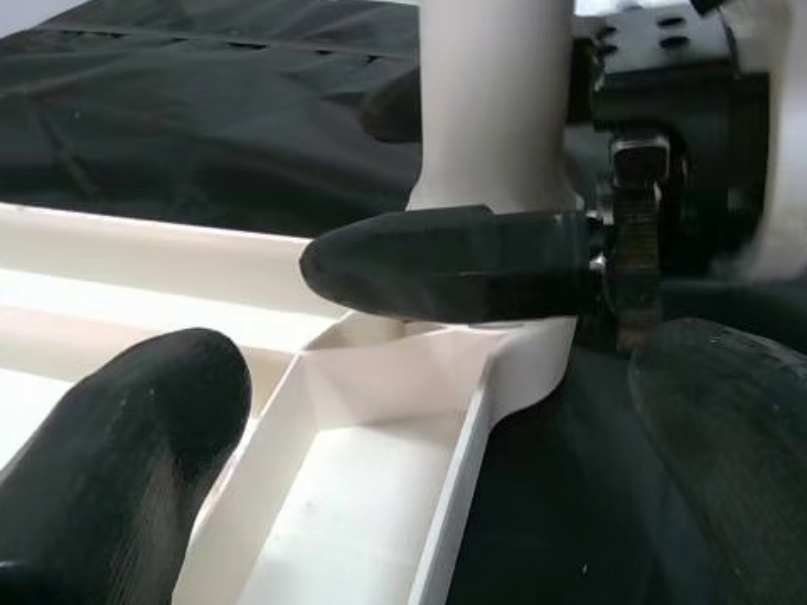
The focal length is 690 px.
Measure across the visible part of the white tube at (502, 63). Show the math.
Actual size: about 3.8 cm
Opposite edges: (421, 62), (567, 65)
Size in the image = sqrt((567 - 421)^2 + (65 - 62)^2) = 146 px
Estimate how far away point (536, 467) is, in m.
0.184
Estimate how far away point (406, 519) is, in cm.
17.5
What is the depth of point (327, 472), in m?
0.185
